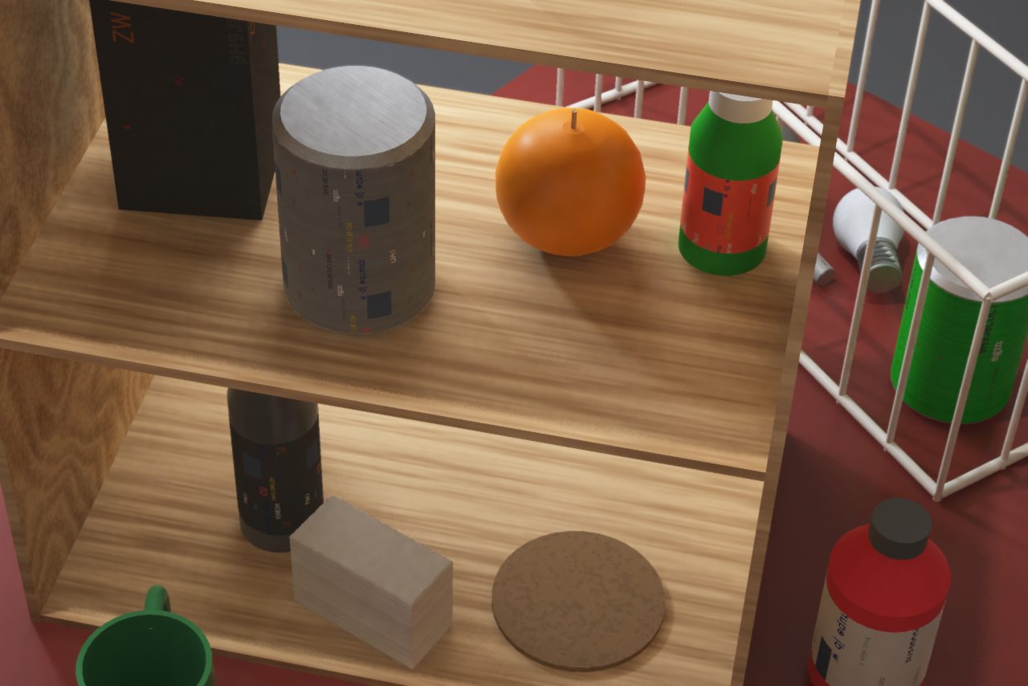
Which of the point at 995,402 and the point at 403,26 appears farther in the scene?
the point at 995,402

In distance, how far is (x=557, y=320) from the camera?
39.53 inches

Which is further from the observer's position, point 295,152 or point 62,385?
point 62,385

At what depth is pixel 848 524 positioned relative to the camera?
47.47 inches

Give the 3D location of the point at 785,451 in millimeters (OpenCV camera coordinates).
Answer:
(163, 65, 1246)

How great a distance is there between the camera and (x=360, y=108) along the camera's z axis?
0.94 meters

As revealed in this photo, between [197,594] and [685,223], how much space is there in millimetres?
349

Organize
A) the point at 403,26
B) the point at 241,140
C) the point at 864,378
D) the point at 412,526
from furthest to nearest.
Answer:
the point at 864,378 → the point at 412,526 → the point at 241,140 → the point at 403,26

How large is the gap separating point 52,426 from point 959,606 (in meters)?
0.51

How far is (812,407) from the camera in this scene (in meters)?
1.27

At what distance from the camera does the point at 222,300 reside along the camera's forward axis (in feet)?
3.31

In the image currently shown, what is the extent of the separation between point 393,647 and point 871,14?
540mm

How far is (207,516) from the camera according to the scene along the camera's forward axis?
1.19 m

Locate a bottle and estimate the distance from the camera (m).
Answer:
(881, 602), 1.047 m

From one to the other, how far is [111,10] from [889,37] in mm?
1812

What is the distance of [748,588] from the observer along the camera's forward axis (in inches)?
39.14

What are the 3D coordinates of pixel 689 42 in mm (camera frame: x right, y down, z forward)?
(68, -117, 809)

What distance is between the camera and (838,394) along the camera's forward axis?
1.27m
